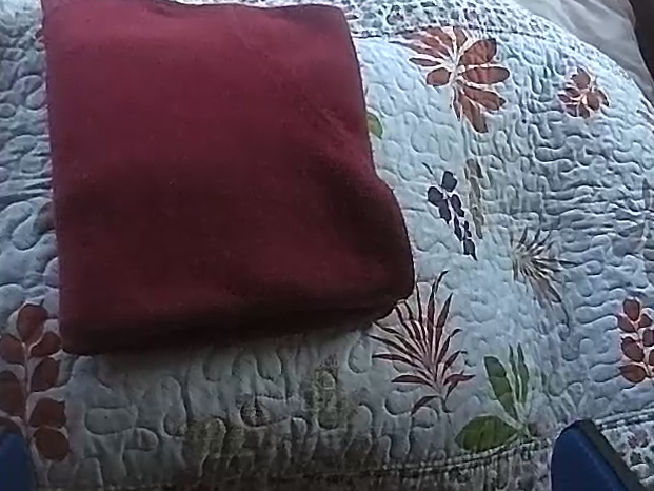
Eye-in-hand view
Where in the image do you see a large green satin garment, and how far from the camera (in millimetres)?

The camera can't see the large green satin garment from here.

Is a dark red garment visible? True or false?

true

